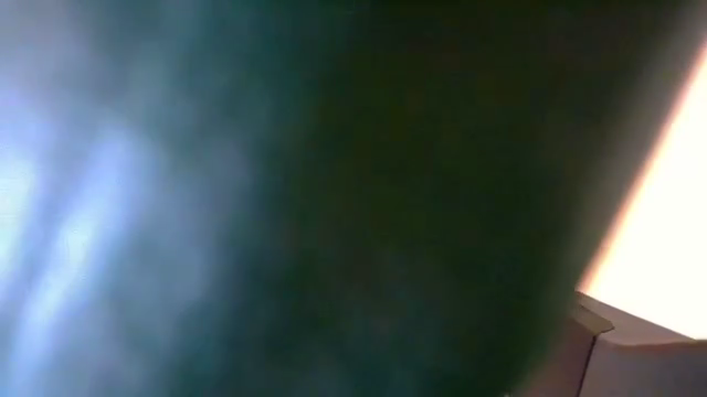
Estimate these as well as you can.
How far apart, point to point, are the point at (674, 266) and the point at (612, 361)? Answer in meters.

Roughly 0.117m.

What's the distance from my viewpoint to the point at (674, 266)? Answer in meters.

Roughly 0.136m.

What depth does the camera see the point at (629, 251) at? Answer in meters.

Roughly 0.135m.

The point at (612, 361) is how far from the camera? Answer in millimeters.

Roughly 54mm.

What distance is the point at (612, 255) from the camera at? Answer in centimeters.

Roughly 13.5cm.

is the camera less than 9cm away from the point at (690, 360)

Yes.

